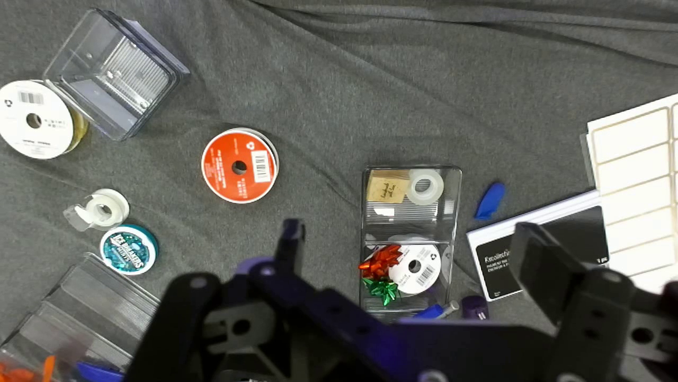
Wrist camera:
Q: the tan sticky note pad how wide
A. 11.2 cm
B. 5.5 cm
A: B
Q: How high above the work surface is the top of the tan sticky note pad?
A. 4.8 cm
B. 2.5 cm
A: B
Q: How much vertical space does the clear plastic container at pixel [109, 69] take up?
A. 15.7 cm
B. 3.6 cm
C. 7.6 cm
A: C
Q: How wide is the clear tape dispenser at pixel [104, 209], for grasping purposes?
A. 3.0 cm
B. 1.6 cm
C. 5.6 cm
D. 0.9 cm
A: C
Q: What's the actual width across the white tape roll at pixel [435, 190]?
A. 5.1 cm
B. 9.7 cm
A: A
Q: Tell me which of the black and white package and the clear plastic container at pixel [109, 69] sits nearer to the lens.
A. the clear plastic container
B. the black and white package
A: A
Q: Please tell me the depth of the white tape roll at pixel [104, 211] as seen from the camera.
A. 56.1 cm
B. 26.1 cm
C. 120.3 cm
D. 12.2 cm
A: A
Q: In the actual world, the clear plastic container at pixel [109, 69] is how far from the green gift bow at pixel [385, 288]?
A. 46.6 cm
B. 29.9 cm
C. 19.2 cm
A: A
